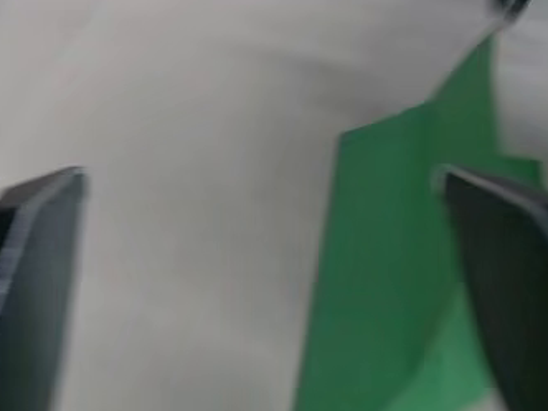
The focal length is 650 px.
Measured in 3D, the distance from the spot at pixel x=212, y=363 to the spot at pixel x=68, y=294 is 10.7 cm.
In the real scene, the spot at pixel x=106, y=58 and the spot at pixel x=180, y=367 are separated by 14.8 cm, point to point.
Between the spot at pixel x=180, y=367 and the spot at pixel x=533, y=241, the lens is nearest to the spot at pixel x=533, y=241.
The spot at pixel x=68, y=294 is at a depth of 8.7 cm.
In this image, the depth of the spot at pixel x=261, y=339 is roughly 19.5 cm.
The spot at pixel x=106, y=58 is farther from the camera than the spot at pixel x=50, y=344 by 19.7 cm.
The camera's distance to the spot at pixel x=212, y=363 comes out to 18.8 cm.
